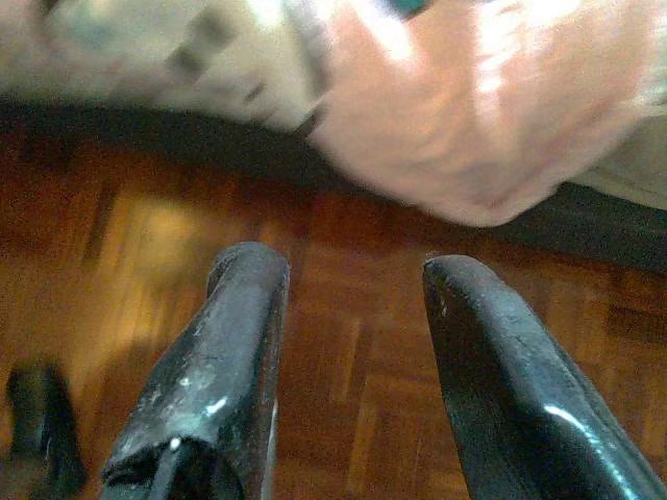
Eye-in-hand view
the point at [500, 193] further from lens than the point at [83, 242]
Return JSON. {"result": false}
Estimate depth: the point at [406, 440]. Report lengths in millimeters. Return JSON. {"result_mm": 673}
Quick one: how much further out is the point at [169, 294] than the point at [637, 194], in millimeters? Return JSON. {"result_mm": 207}
From where this photo was taken, how far away is the point at [475, 281], in millimeters? Return JSON. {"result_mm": 79}
How far back from the lens is the point at [99, 330], in millimeters? Return JSON. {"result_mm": 657}
